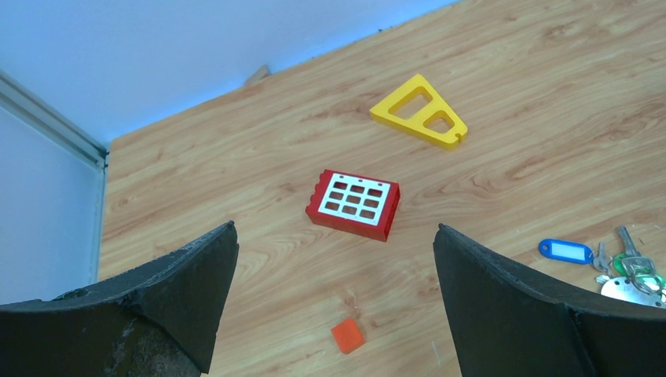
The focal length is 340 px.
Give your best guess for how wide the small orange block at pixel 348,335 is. about 2.5 cm
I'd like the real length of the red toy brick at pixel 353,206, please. about 9.9 cm
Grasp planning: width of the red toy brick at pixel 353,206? about 6.9 cm
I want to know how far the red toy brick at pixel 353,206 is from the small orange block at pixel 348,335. about 13.9 cm
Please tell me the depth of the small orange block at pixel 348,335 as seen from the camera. about 33.3 cm
